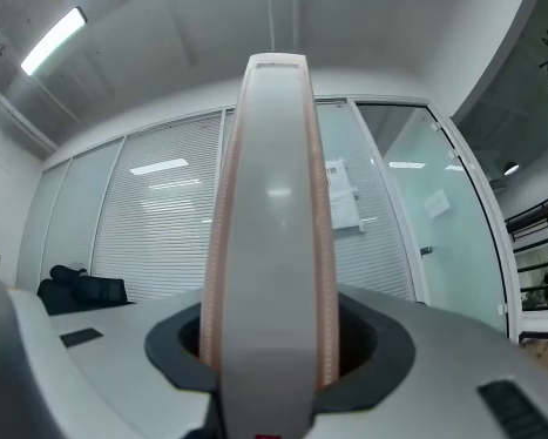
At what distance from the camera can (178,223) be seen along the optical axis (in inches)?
40.89

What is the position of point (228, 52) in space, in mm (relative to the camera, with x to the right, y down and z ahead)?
(-575, -1992, 1555)

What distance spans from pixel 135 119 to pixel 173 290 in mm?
1764

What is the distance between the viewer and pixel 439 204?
1363 mm

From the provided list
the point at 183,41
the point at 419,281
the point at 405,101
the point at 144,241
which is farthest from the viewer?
the point at 183,41

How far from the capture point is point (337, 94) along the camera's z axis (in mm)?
1270

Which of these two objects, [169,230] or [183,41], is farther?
[183,41]

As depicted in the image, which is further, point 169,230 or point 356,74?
point 356,74

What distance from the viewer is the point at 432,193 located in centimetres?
141.9

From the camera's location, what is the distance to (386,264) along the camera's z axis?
2.844 ft

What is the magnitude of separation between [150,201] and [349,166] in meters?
1.377

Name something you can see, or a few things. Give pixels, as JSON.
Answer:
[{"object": "folder", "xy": [272, 249]}]

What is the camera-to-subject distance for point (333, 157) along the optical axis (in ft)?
3.569

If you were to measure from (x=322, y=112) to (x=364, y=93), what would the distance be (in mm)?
527

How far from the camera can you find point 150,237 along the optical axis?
102.4 cm

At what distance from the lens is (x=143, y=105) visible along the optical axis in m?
1.477

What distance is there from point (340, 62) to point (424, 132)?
1.183m

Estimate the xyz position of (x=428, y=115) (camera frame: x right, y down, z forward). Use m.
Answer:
(1.577, -1.001, 1.246)
